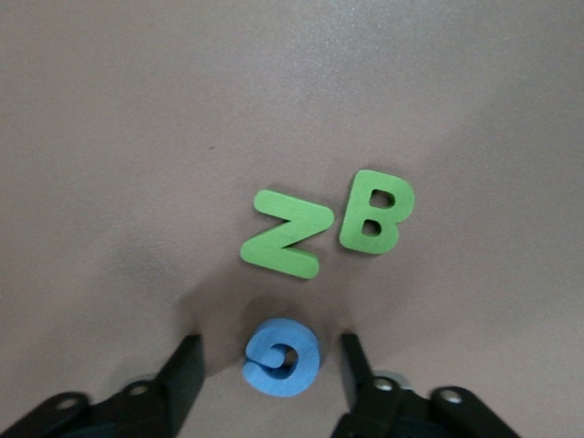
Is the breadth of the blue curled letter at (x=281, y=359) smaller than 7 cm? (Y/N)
Y
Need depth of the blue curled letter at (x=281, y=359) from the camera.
approx. 0.143 m
